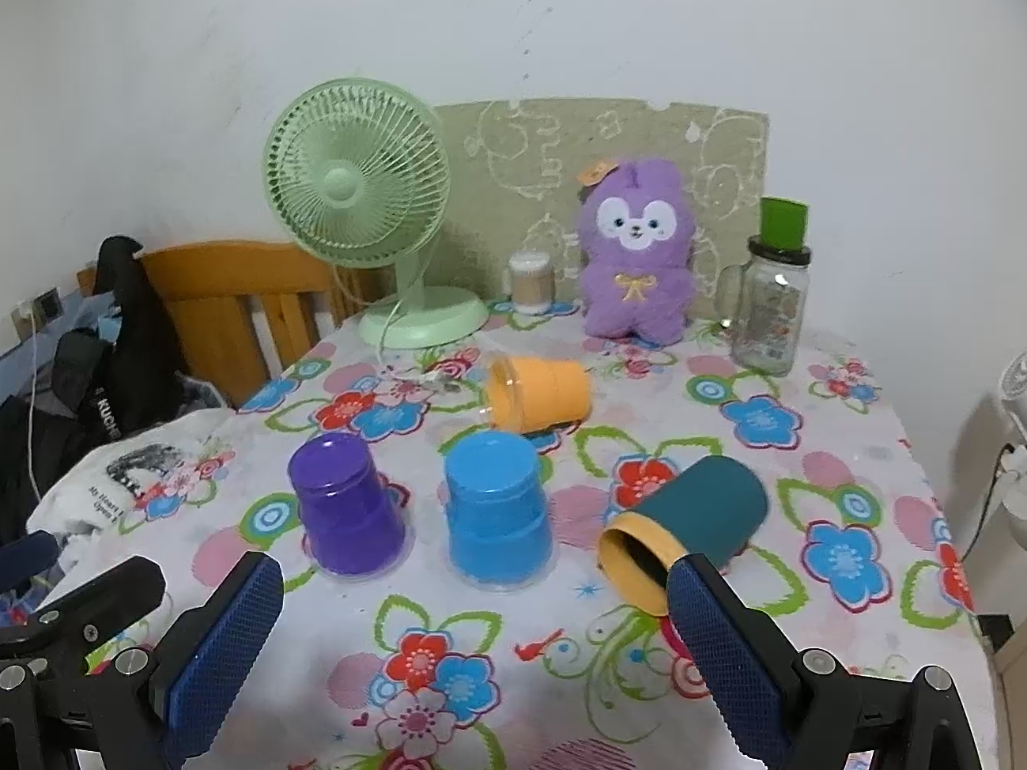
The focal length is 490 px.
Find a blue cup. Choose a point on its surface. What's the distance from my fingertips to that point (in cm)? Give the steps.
Where the fingertips would meet: pixel (477, 556), depth ≈ 12.9 cm
Blue cup: pixel (497, 503), depth ≈ 25.5 cm
Ahead = object depth − fingertip depth = 25.5 − 12.9 = 12.6 cm
Right of the fingertips ≈ 1.2 cm
Down from the fingertips ≈ 0.6 cm
Straight-line distance = √(ahead² + right² + down²) = √(12.6² + 1.2² + 0.6²) = 12.7 cm
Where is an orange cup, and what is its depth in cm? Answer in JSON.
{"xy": [532, 396], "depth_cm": 37.6}
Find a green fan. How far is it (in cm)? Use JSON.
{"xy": [356, 175], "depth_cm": 42.9}
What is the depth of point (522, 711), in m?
0.221
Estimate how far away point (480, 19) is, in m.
0.465
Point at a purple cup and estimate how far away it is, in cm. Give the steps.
Position in the image: (356, 531)
Edges: (323, 435), (369, 574)
Size in pixels = √((369 − 323)² + (574 − 435)²) = 146 px
Physical size ≈ 9.3 cm
Depth = focal length × physical size / size in pixels = 490 × 9.3 / 146 = 31.2 cm
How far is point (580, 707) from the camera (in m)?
0.219
